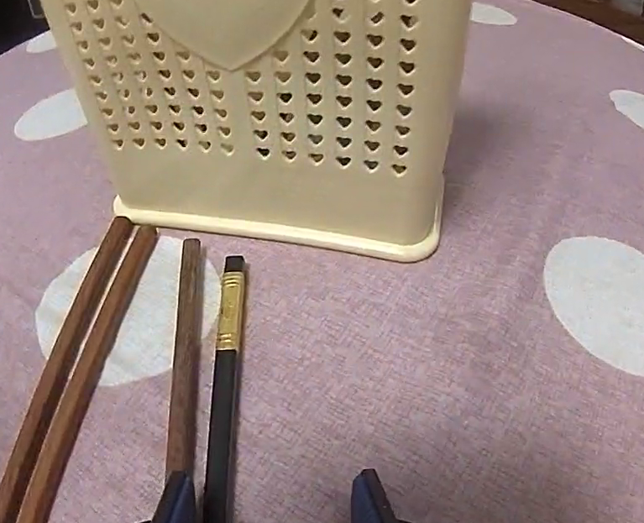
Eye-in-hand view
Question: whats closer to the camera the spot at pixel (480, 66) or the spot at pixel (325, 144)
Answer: It looks like the spot at pixel (325, 144) is nearer.

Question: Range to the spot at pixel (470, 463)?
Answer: It's roughly 13.1 cm from the lens.

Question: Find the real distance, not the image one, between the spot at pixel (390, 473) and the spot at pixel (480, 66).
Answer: Around 28.2 cm.

